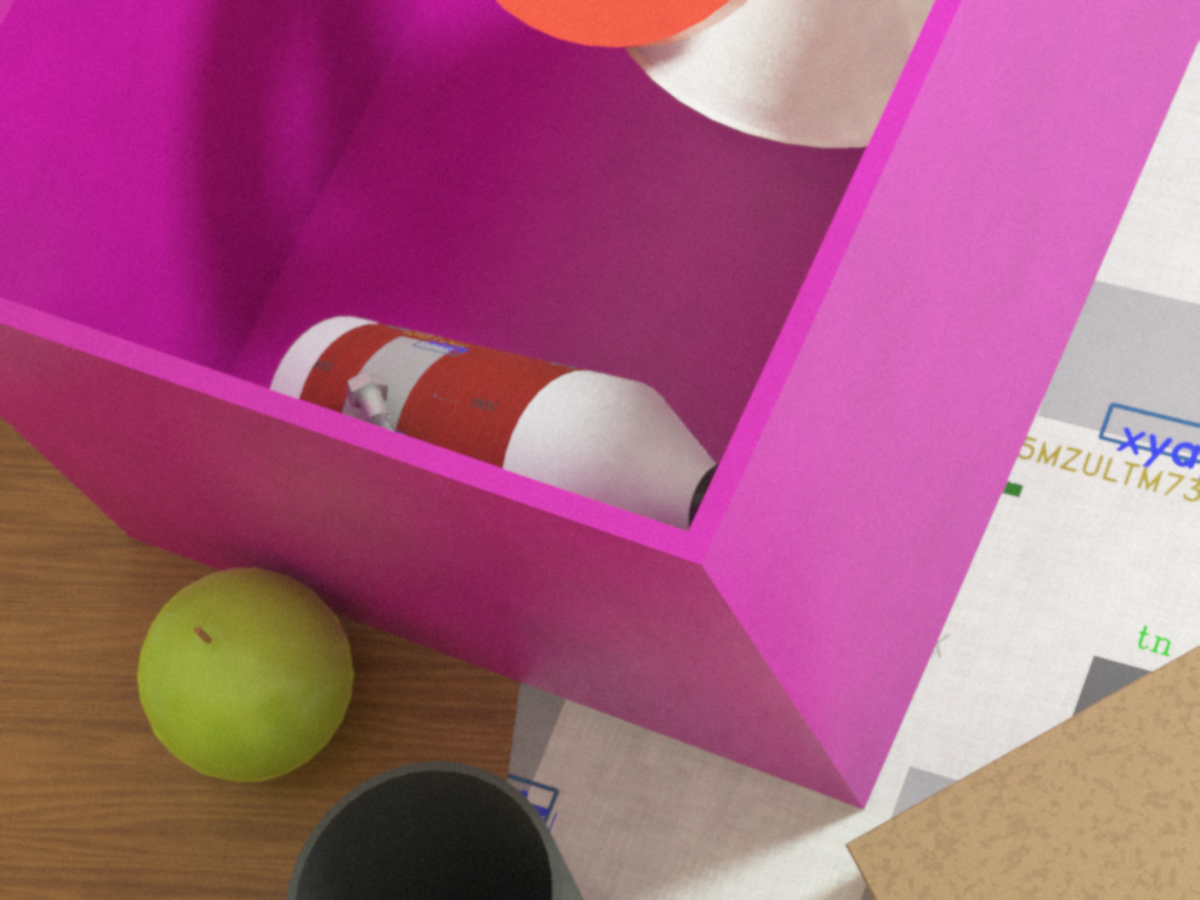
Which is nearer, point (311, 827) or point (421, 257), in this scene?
point (311, 827)

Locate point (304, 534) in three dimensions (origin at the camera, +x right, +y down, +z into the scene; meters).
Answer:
(-0.097, 0.028, 1.043)

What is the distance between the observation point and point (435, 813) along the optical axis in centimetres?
101.0

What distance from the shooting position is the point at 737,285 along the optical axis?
1144mm

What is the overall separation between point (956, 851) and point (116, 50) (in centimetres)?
38.2

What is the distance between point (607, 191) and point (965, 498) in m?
0.20

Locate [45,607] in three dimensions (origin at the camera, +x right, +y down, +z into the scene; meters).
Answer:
(-0.204, 0.058, 1.173)

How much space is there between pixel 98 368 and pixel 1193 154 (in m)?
0.40

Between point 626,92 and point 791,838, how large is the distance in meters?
0.30

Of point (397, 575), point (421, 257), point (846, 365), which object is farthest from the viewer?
point (421, 257)

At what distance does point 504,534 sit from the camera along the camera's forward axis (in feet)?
3.04

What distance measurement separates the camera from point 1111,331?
110.1cm

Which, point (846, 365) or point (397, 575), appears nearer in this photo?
point (846, 365)

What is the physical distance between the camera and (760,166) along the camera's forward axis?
3.811ft

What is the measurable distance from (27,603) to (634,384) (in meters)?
0.27

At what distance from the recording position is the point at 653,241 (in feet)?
3.81

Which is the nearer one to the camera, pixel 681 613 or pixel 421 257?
pixel 681 613

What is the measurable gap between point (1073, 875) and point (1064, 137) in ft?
0.78

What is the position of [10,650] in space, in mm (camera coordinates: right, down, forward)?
(-216, 73, 1170)

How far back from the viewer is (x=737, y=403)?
1125 millimetres

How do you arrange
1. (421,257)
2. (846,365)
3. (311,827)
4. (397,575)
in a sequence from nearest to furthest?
(846,365)
(397,575)
(311,827)
(421,257)

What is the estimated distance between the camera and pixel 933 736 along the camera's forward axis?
1.06 meters

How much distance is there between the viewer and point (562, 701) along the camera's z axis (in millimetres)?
1101
